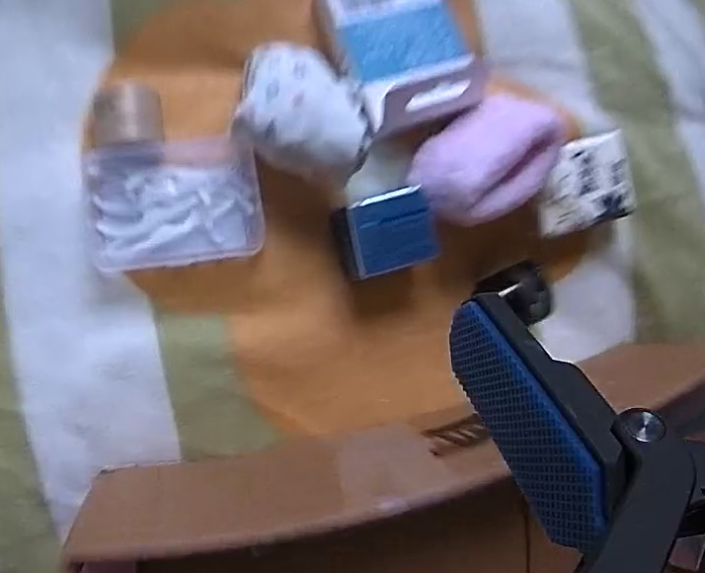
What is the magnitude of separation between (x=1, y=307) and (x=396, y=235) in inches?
7.38

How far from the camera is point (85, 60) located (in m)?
0.265

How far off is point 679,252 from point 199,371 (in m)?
0.328

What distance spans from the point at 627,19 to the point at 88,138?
368mm

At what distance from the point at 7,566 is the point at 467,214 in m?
0.281

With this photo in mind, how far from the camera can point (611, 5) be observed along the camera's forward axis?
373 mm

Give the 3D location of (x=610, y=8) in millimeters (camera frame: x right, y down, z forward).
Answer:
(193, -179, 373)

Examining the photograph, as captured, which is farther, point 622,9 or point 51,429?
point 622,9

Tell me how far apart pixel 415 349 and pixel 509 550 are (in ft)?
0.448

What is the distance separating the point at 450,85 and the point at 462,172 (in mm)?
45

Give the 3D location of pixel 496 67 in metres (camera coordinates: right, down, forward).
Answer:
(0.089, -0.123, 0.338)

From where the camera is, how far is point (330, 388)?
0.305 metres

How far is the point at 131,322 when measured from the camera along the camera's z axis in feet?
0.891

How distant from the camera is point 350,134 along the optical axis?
0.867 feet

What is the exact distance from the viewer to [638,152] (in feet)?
1.249

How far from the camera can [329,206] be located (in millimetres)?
299

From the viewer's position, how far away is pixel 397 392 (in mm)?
316

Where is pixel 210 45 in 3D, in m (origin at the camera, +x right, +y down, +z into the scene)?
(-0.071, -0.123, 0.290)

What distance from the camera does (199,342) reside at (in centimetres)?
28.4
